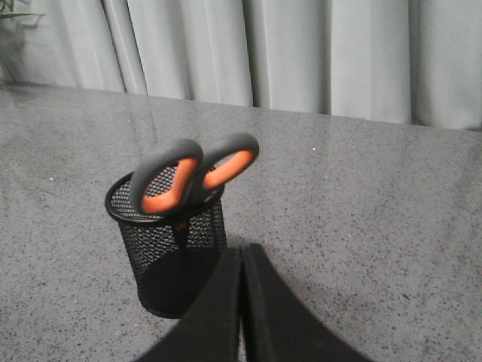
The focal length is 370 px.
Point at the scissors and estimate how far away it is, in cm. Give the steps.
Position in the image: (196, 179)
Edges: (135, 208), (237, 133)
Size in the image = sqrt((237 - 135)**2 + (208 - 133)**2) = 127 px
Physical size ~ 7.5 cm
Distance from the camera = focal length * physical size / size in the image = 370 * 7.5 / 127 = 21.9 cm
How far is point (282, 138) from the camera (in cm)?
57.5
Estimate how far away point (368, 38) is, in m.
0.562
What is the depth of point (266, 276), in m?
0.091
